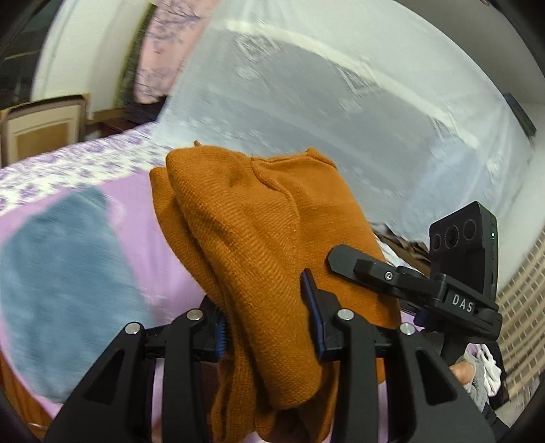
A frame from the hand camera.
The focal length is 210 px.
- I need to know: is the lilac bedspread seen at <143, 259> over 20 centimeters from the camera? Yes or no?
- yes
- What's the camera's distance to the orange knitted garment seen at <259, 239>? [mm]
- 89 millimeters
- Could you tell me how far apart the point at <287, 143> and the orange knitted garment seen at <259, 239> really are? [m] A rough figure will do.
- 0.81 meters
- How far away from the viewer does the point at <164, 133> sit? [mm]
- 758 millimeters
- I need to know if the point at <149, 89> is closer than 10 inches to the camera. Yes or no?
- no
